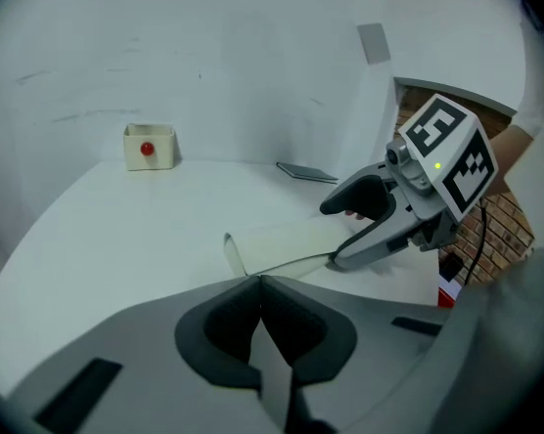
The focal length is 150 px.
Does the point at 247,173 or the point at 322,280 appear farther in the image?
the point at 247,173

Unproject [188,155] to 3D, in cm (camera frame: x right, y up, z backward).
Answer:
(-26.6, 19.4, -40.4)

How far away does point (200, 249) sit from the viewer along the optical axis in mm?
155

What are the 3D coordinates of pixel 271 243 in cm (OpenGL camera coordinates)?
(0.0, -2.8, -15.3)

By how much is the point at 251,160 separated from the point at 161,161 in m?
0.325

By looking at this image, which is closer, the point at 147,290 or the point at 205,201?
the point at 147,290

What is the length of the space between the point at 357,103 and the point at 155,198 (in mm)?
1079

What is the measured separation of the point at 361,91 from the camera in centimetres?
64.5

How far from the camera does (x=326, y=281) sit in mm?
160

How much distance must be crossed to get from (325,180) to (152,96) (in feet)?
2.118

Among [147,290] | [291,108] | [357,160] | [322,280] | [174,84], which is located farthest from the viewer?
[357,160]

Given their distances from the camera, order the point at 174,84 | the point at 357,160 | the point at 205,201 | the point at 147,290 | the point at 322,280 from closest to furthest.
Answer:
the point at 147,290, the point at 322,280, the point at 205,201, the point at 174,84, the point at 357,160

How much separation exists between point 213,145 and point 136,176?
0.865 ft

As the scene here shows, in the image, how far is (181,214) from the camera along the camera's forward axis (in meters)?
0.194

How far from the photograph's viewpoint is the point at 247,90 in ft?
1.259

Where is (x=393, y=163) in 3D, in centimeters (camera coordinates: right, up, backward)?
(13.6, 5.6, -13.3)

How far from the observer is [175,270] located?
0.407 feet

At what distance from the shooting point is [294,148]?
616mm

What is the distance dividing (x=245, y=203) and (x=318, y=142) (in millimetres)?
605

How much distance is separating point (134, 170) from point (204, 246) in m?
0.307

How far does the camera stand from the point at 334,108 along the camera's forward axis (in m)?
0.615

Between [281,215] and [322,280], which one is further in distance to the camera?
[281,215]

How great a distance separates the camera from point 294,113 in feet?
1.715
